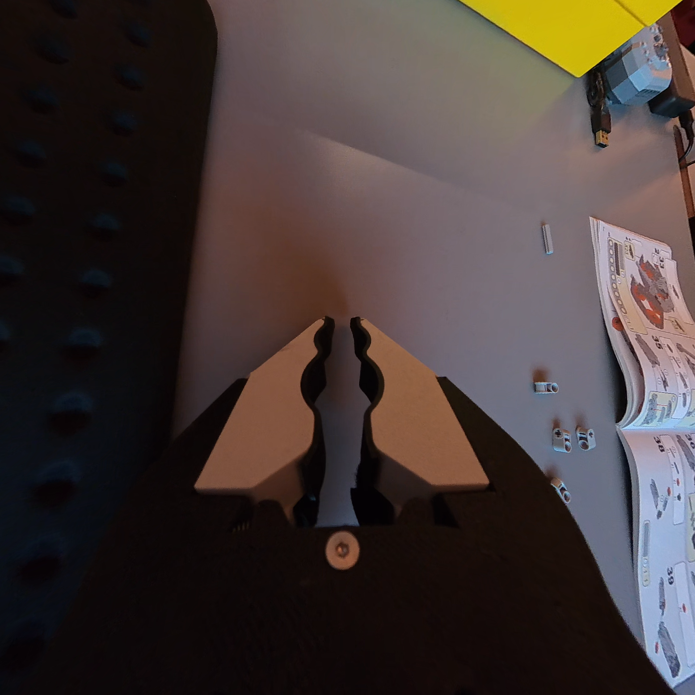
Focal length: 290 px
* **camera-to-mat at <75, 225> distance:** 10.3cm
* **camera range to the spot at <515, 188>:** 22.9cm
* **the spot at <105, 487> observed depth:** 9.6cm
* **sensor-to-spot at <169, 392> distance:** 11.6cm
* **the spot at <169, 392> / the spot at <515, 188> distance:** 27.3cm
* **the spot at <3, 253> range from camera:** 9.4cm
* **distance from camera to the spot at <496, 115>:** 23.3cm
